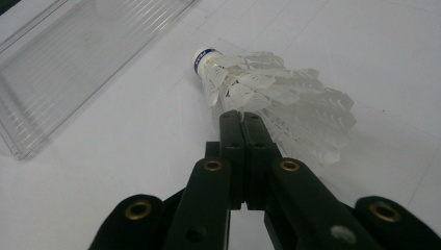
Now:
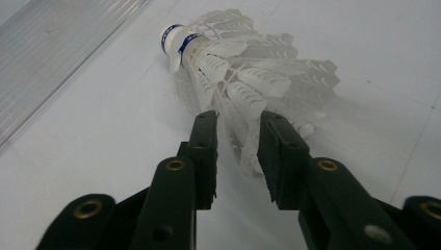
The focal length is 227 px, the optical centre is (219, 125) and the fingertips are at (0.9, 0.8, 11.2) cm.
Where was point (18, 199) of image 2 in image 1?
[56, 193]
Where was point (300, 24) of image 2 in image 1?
[321, 53]
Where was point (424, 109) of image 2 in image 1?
[434, 141]
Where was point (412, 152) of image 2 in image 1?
[420, 180]
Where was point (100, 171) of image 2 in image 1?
[131, 174]
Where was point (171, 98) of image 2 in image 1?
[197, 112]
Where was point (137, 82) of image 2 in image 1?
[167, 94]
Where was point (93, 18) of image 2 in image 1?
[127, 29]
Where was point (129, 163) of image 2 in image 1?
[157, 168]
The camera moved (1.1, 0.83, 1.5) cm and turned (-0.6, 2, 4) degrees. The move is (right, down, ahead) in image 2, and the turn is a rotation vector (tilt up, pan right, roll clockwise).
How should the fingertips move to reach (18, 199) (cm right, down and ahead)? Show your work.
In image 1: (56, 193)
Lens distortion: small
Without the rotation = (56, 193) rotated by (0.6, -2, -4) degrees = (50, 204)
Disparity in x = 50 - 18 = 32 px
Pixels from centre = 50 - 219 = -169 px
Depth = (focal length * move right - pixels from centre * move ahead) / disparity = (227 * 1.1 - (-169) * 1.5) / 32 = (249.7 - (-253.5)) / 32 = 503.2 / 32 = 15.7 cm
Right of the camera ~ -14.1 cm
Down from the camera ~ 5.2 cm
Offset = (right, down, depth) - fingertips = (-14.1, 5.2, 15.7) - (0.9, 0.8, 11.2) = (-15.0, 4.4, 4.5) cm
Is that point where the fingertips would close? no
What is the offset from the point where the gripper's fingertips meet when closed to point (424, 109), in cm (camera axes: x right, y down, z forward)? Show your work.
In image 1: (434, 141)
Lens distortion: small
Without the rotation = (434, 141) rotated by (0.6, -2, -4) degrees = (420, 124)
Disparity in y = 124 - 109 = 15 px
Pixels from centre = 124 - 125 = -1 px
Depth = (focal length * move down - pixels from centre * move ahead) / disparity = (227 * 0.83 - (-1) * 1.5) / 15 = (188.41 - (-1.5)) / 15 = 189.91 / 15 = 12.7 cm
Right of the camera = (x - centre x) * depth / focal length = (424 - 219) * 12.7 / 227 = 11.5 cm
Down from the camera = (y - centre y) * depth / focal length = (109 - 125) * 12.7 / 227 = -0.9 cm
Offset = (right, down, depth) - fingertips = (11.5, -0.9, 12.7) - (0.9, 0.8, 11.2) = (10.6, -1.7, 1.5) cm
Is that point where the fingertips would close? no
